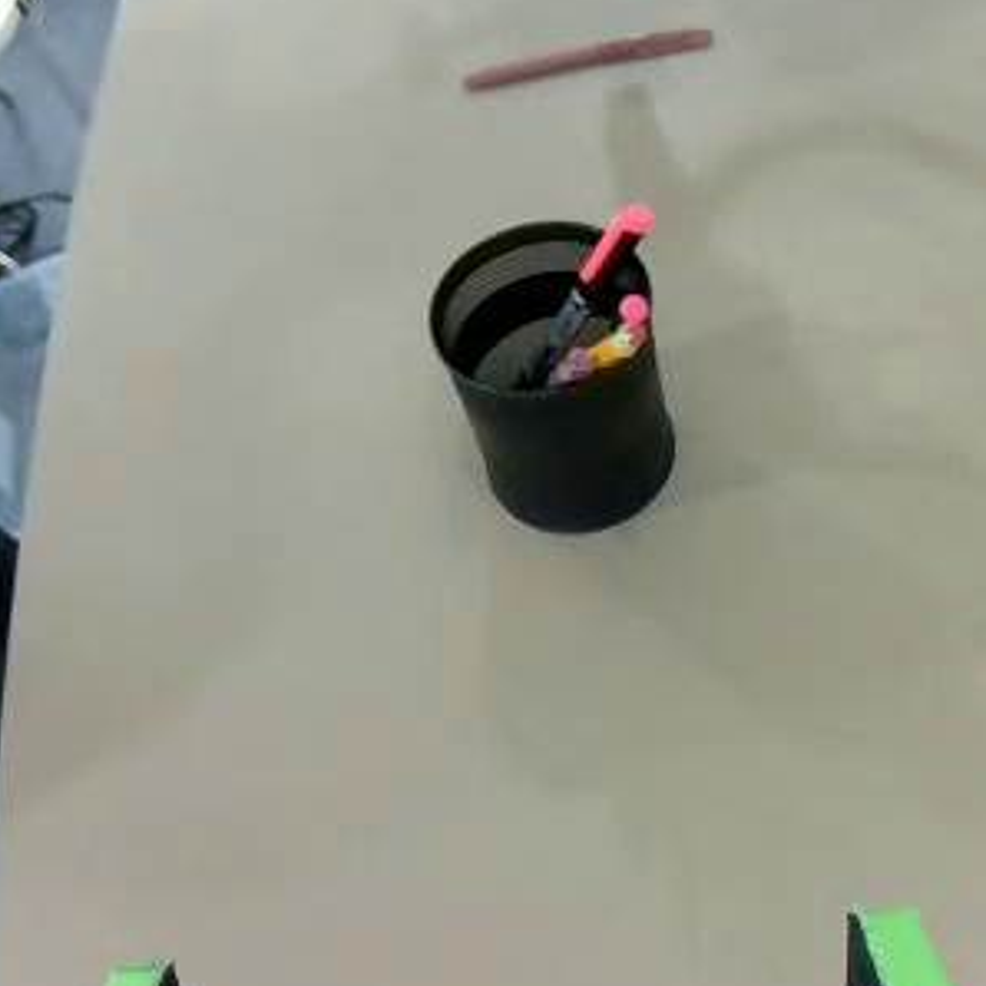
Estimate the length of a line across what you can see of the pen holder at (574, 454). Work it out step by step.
Physical span ≈ 12.5 cm
Edges: (505, 231), (619, 520)
Span in the image = sqrt((619 - 505)^2 + (520 - 231)^2) = 311 px
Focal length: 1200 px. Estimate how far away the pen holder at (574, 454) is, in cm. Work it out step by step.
Depth = focal length * physical span / span in the image = 1200 * 12.5 / 311 = 48.2 cm
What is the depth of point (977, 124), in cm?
54.5
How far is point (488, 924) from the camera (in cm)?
43.9
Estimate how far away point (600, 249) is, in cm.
41.3
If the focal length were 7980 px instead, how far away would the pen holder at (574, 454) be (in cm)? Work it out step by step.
Depth = focal length * physical span / span in the image = 7980 * 12.5 / 311 = 320.7 cm
